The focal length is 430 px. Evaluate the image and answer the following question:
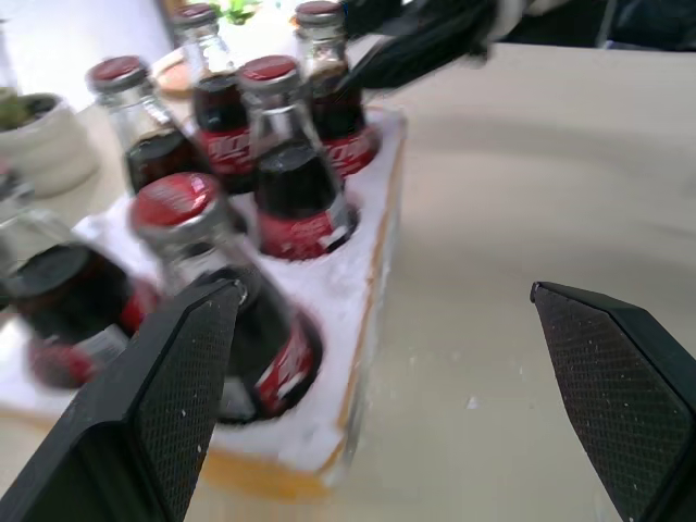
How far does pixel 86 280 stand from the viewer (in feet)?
0.58

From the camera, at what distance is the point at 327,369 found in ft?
0.59

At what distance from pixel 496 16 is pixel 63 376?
10.36 inches

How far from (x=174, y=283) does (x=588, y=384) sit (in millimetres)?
117

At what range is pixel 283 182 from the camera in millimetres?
210

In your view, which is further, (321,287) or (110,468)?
(321,287)

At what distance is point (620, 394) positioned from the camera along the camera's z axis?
70 millimetres

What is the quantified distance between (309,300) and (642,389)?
157mm

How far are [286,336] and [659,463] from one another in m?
0.13

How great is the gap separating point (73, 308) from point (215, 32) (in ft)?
0.61

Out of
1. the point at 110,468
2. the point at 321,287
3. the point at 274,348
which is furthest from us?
the point at 321,287

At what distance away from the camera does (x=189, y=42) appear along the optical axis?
25.8 cm

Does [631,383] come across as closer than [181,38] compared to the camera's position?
Yes

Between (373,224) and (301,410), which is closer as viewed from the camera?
(301,410)

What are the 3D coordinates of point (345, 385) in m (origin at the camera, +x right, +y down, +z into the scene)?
(-0.001, 0.050, 0.174)

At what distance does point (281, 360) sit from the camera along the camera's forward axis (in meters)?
0.17

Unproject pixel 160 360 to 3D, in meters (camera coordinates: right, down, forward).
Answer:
(-0.028, 0.015, 0.065)

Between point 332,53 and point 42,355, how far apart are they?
0.21 metres

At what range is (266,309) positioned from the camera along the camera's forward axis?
159 millimetres

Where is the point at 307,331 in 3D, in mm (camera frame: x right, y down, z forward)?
(-18, 32, 199)

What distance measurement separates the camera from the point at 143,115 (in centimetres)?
21.8

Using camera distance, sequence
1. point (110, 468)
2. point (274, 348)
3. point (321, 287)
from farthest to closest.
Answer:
point (321, 287) → point (274, 348) → point (110, 468)

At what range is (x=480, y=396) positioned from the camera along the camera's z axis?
258 mm
